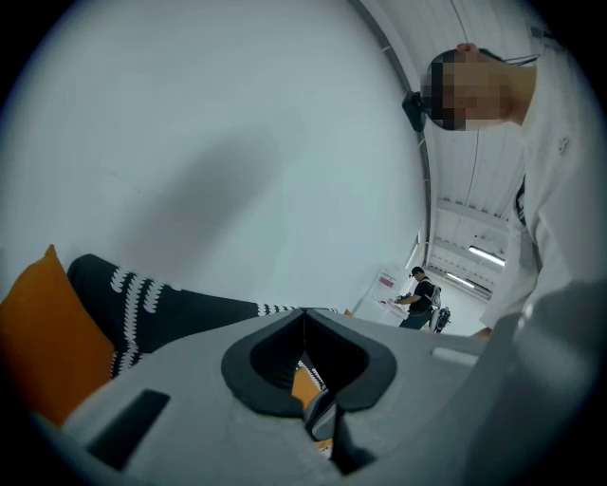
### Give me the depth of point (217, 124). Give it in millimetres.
Its depth is about 345 millimetres.

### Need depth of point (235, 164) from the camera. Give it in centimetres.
I'd say 43.2 centimetres.

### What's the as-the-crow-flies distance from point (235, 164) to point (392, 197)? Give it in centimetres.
Looks like 132.3 centimetres.

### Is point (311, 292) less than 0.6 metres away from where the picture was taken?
no

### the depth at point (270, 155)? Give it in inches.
Somewhere near 19.2 inches.

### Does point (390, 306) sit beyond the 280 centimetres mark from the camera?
no

